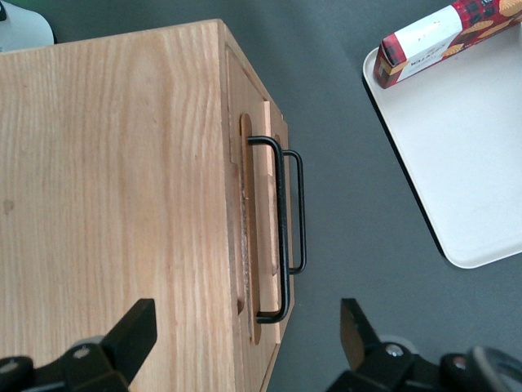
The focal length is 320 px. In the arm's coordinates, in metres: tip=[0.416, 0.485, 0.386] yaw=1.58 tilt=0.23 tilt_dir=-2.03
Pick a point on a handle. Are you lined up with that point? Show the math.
Handle: at (283, 229)
Where the gripper would land: (284, 252)
Error right in the picture ≈ -0.002 m
Error up in the picture ≈ 0.020 m
Picture right, in the arm's axes = (cos(yaw), sin(yaw)) = (cos(1.58), sin(1.58)) = (-0.009, 1.000)
Picture up, in the arm's axes = (-sin(yaw), cos(yaw)) = (-1.000, -0.009)
Move = error right × picture right + error up × picture up = -0.002 × (-0.009, 1.000) + 0.020 × (-1.000, -0.009) = (-0.020, -0.002) m
Target = tip + move = (0.416, 0.485) + (-0.020, -0.002) = (0.396, 0.483) m
Distance to move = √((-0.020)² + (-0.002)²) = 0.02010 m
Lined up (within 0.02 m)? 0.02010 ≥ 0.02, so no
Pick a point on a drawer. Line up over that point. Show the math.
Drawer: at (259, 163)
Where the gripper would land: (284, 252)
Error right in the picture ≈ -0.032 m
Error up in the picture ≈ 0.083 m
Picture right, in the arm's axes = (cos(yaw), sin(yaw)) = (cos(1.58), sin(1.58)) = (-0.009, 1.000)
Picture up, in the arm's axes = (-sin(yaw), cos(yaw)) = (-1.000, -0.009)
Move = error right × picture right + error up × picture up = -0.032 × (-0.009, 1.000) + 0.083 × (-1.000, -0.009) = (-0.083, -0.033) m
Target = tip + move = (0.416, 0.485) + (-0.083, -0.033) = (0.333, 0.452) m
Distance to move = √((-0.083)² + (-0.033)²) = 0.089 m
Lined up before the move (within 0.02 m)? 0.089 ≥ 0.02, so no
